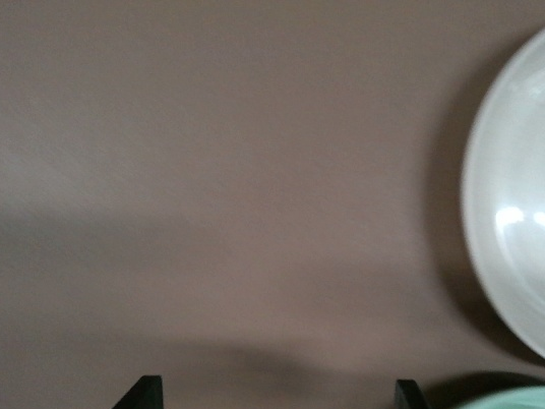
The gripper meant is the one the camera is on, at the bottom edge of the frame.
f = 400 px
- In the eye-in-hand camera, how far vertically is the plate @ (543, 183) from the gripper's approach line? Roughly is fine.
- up by 0.09 m
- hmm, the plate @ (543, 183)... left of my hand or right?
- right
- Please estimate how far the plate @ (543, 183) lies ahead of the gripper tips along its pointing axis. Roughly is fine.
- 0.07 m
